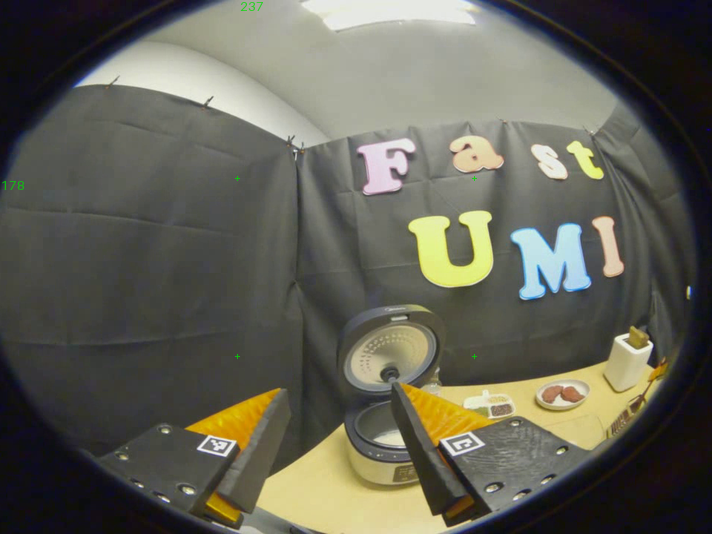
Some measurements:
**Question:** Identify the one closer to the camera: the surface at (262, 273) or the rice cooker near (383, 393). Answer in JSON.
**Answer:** {"value": "rice cooker near (383, 393)"}

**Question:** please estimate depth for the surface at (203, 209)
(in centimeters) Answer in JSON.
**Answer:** {"value_cm": 72.9}

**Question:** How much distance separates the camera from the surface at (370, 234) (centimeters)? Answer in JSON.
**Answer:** {"value_cm": 104.9}

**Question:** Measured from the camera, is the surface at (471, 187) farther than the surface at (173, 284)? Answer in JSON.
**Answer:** {"value": true}

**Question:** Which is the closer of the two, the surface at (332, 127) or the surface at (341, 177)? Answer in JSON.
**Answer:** {"value": "surface at (341, 177)"}

